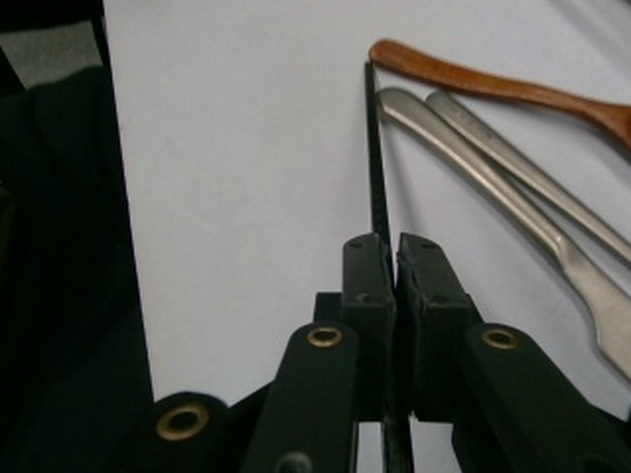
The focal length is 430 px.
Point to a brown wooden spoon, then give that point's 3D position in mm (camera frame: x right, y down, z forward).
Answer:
(620, 111), at (120, -50, 160)

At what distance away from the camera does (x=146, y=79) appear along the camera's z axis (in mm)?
239

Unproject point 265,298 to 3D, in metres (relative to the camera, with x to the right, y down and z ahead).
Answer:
(-0.019, 0.023, 0.162)

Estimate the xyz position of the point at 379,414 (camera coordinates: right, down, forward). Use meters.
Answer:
(0.012, 0.033, 0.077)

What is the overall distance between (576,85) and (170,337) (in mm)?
202

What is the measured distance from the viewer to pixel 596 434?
0.05 metres

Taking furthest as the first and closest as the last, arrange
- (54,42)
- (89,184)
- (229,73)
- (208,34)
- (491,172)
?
1. (54,42)
2. (89,184)
3. (208,34)
4. (229,73)
5. (491,172)

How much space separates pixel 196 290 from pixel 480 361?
0.13m

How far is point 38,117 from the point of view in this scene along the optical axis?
1.190 ft

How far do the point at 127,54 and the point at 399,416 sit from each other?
0.25 m

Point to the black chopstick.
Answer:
(377, 160)

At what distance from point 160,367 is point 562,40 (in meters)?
0.23

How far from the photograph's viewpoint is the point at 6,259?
27.1cm

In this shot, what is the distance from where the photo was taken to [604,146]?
167 millimetres

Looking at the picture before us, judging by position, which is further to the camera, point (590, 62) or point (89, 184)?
point (89, 184)

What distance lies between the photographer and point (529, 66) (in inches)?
7.69

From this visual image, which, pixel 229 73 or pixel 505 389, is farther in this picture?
pixel 229 73

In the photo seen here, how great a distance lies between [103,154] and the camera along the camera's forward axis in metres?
0.34

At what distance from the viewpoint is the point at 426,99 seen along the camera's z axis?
19.3cm
